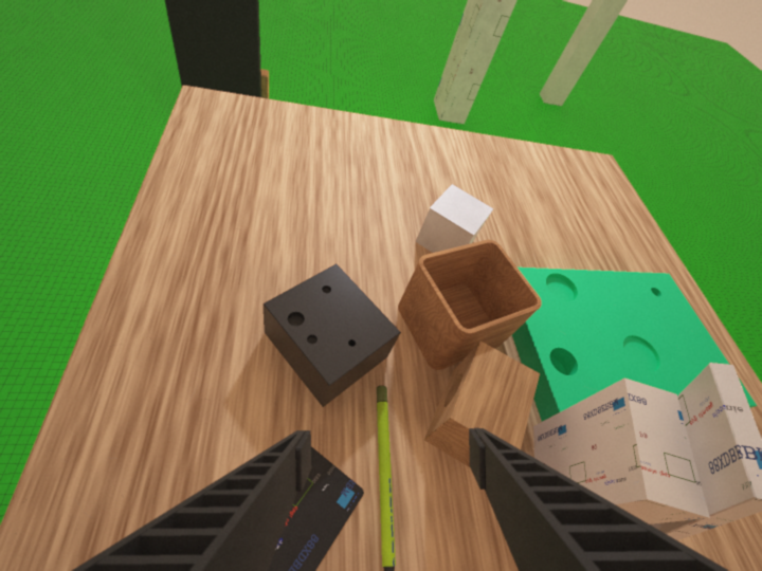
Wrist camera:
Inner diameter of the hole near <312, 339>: 7 mm
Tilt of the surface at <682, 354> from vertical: 90°
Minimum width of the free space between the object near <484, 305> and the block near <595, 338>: 10 mm
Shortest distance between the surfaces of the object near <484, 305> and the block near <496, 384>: 4 mm
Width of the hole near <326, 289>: 7 mm
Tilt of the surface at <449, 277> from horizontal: 90°
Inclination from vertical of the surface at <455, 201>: 90°
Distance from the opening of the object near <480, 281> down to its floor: 58 mm
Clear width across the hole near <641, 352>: 33 mm
